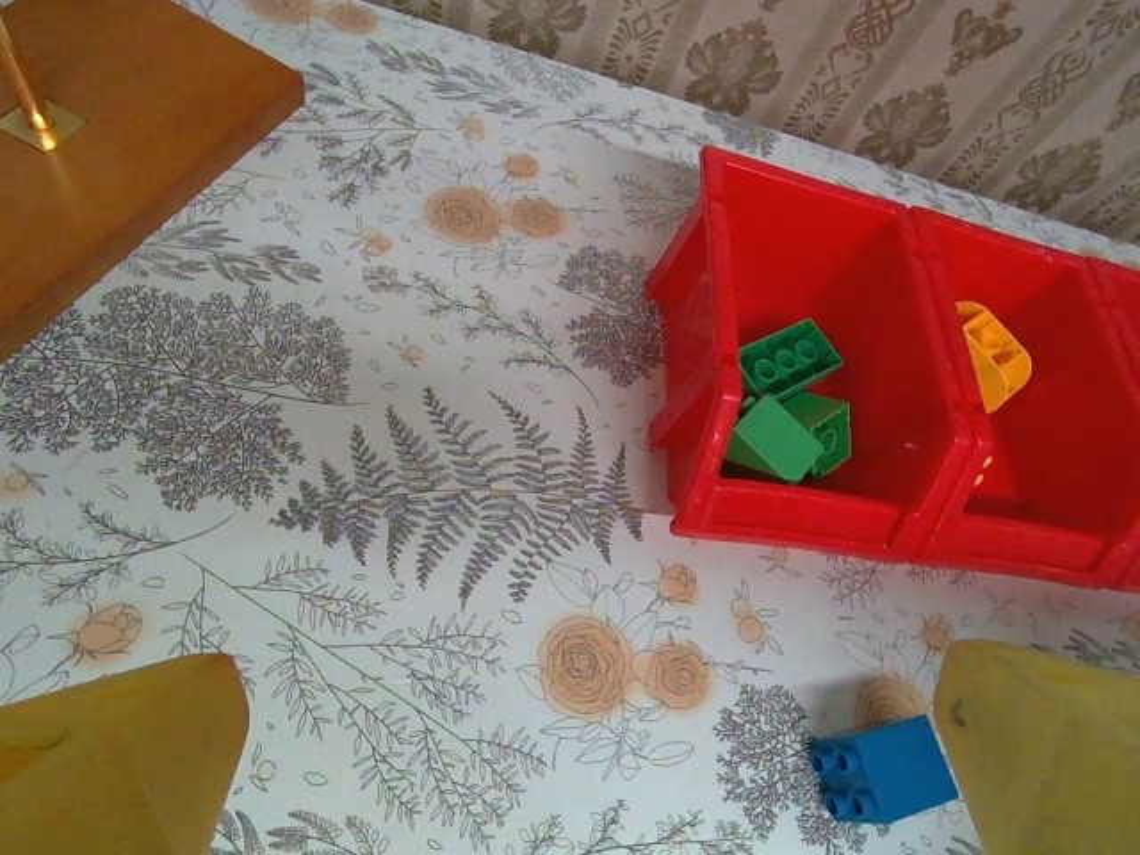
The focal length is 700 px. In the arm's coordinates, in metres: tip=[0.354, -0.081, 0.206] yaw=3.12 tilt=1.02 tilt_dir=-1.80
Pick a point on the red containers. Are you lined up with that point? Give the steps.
Red containers: at (784, 519)
Where the gripper would land if lowered vertically: (425, 778)
Offset right in the image ~ 0.140 m
Offset up in the image ~ 0.100 m
Image right, in the arm's axes = (cos(yaw), sin(yaw)) = (cos(3.12), sin(3.12)) = (-1.000, 0.022)
Image up, in the arm's axes = (-sin(yaw), cos(yaw)) = (-0.022, -1.000)
Move = offset right * image right + offset up * image up = 0.140 * (-1.000, 0.022) + 0.100 * (-0.022, -1.000) = (-0.142, -0.097) m
Goal = tip + move = (0.354, -0.081) + (-0.142, -0.097) = (0.212, -0.178) m
Distance to move = sqrt((-0.142)**2 + (-0.097)**2) = 0.172 m
Lined up (within 0.02 m)? 0.172 >= 0.02, so no
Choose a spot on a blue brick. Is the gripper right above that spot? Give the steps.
Blue brick: at (882, 766)
Where the gripper would land if lowered vertically: (425, 778)
Offset right in the image ~ 0.172 m
Offset up in the image ~ 0.004 m
Image right, in the arm's axes = (cos(yaw), sin(yaw)) = (cos(3.12), sin(3.12)) = (-1.000, 0.022)
Image up, in the arm's axes = (-sin(yaw), cos(yaw)) = (-0.022, -1.000)
Move = offset right * image right + offset up * image up = 0.172 * (-1.000, 0.022) + 0.004 * (-0.022, -1.000) = (-0.172, 0.000) m
Goal = tip + move = (0.354, -0.081) + (-0.172, 0.000) = (0.182, -0.081) m
Distance to move = sqrt((-0.172)**2 + 0.000**2) = 0.172 m
Lined up (within 0.02 m)? 0.172 >= 0.02, so no
